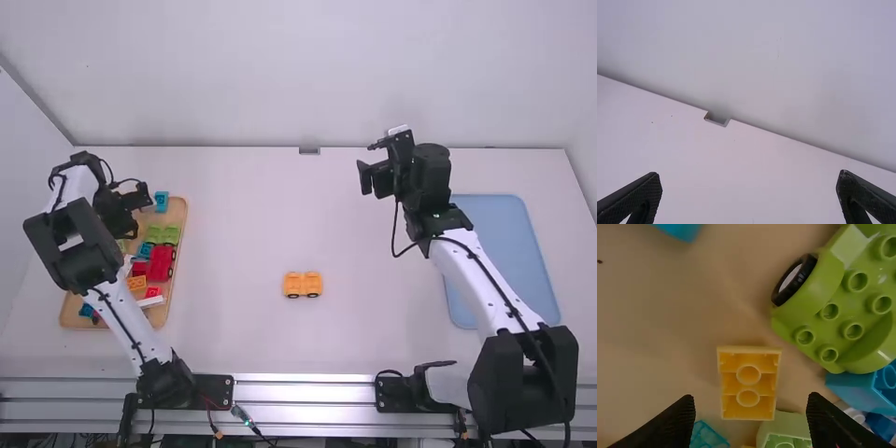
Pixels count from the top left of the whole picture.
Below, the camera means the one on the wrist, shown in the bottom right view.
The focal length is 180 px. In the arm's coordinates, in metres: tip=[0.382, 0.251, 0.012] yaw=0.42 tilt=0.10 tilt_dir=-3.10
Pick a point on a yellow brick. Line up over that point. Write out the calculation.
Yellow brick: at (748, 384)
Spot straight below the gripper: (752, 393)
Offset right in the picture ≈ -0.003 m
Offset up in the picture ≈ 0.006 m
Picture right, in the arm's axes = (cos(yaw), sin(yaw)) = (cos(0.42), sin(0.42)) = (0.913, 0.408)
Picture up, in the arm's axes = (-sin(yaw), cos(yaw)) = (-0.408, 0.913)
Move = offset right · picture right + offset up · picture up = -0.003 · (0.913, 0.408) + 0.006 · (-0.408, 0.913) = (-0.005, 0.004) m
New position = tip + move = (0.382, 0.251) + (-0.005, 0.004) = (0.377, 0.255) m
Distance to move = √((-0.005)² + 0.004²) = 0.006 m
Already lined up (within 0.02 m)? 0.006 < 0.02, so yes
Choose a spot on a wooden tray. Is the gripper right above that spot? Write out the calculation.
Wooden tray: at (657, 317)
Spot straight below the gripper: (752, 393)
Offset right in the picture ≈ -0.059 m
Offset up in the picture ≈ 0.037 m
Picture right, in the arm's axes = (cos(yaw), sin(yaw)) = (cos(0.42), sin(0.42)) = (0.913, 0.408)
Picture up, in the arm's axes = (-sin(yaw), cos(yaw)) = (-0.408, 0.913)
Move = offset right · picture right + offset up · picture up = -0.059 · (0.913, 0.408) + 0.037 · (-0.408, 0.913) = (-0.069, 0.010) m
New position = tip + move = (0.382, 0.251) + (-0.069, 0.010) = (0.313, 0.261) m
Distance to move = √((-0.069)² + 0.010²) = 0.070 m
Lined up (within 0.02 m)? 0.070 ≥ 0.02, so no
